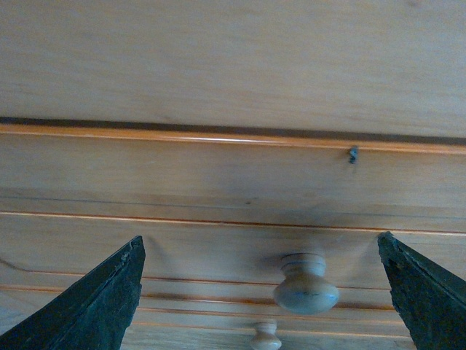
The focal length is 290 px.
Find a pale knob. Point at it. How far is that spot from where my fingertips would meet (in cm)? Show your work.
Where the fingertips would meet: at (256, 243), depth ≈ 10.0 cm
Pale knob: at (305, 282), depth ≈ 10.6 cm
Forward = object depth - fingertip depth = 10.6 - 10.0 = 0.6 cm
Right of the fingertips ≈ 1.9 cm
Down from the fingertips ≈ 1.6 cm
Total distance = sqrt(forward^2 + right^2 + down^2) = sqrt(0.6^2 + 1.9^2 + 1.6^2) = 2.6 cm
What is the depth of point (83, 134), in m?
0.064
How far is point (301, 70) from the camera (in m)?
0.053
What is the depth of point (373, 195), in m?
0.078
